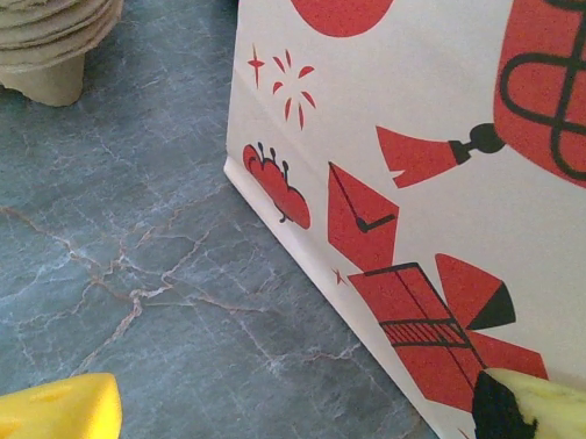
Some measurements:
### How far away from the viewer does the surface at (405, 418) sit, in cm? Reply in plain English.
The photo places the surface at (405, 418) at a depth of 15.1 cm.

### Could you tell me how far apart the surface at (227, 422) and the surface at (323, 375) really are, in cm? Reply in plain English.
The straight-line distance between the surface at (227, 422) and the surface at (323, 375) is 3.5 cm.

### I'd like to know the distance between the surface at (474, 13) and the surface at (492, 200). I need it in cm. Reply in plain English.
As the crow flies, the surface at (474, 13) to the surface at (492, 200) is 3.4 cm.

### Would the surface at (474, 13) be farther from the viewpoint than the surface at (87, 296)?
No.

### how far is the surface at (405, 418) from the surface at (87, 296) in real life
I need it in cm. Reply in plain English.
The 3D distance between the surface at (87, 296) and the surface at (405, 418) comes to 11.5 cm.

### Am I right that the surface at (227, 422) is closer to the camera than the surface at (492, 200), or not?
No.

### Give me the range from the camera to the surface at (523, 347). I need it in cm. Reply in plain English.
From the lens, the surface at (523, 347) is about 9.6 cm away.

